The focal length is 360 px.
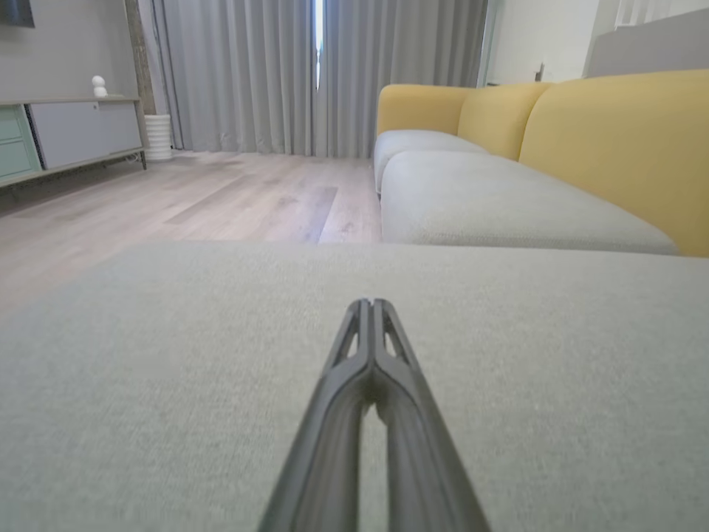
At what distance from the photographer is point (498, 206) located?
0.737 m

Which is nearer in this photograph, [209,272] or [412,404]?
[412,404]

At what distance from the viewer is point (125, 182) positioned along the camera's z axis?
232.4 centimetres

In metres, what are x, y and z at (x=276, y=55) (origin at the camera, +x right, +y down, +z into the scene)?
(-0.703, -1.911, 3.345)

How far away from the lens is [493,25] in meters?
2.925

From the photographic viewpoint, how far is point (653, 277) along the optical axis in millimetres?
388

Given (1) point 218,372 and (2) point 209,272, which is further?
(2) point 209,272

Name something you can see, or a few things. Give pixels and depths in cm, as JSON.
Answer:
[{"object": "low cabinet", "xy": [7, 148], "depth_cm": 163.6}]

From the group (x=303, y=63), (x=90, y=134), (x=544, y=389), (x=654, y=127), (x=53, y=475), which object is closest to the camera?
(x=53, y=475)

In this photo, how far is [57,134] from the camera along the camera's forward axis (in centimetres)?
190.2

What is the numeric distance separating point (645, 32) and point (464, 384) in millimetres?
1707

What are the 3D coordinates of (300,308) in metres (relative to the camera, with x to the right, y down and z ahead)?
(-0.046, 0.037, 0.314)

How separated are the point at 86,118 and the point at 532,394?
2659 mm

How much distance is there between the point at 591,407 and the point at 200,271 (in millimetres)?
371

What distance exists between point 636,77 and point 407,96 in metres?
1.849

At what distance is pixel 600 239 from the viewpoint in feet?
2.148

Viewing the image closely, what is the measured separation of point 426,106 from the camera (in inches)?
103.13

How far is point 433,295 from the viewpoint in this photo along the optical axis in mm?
338
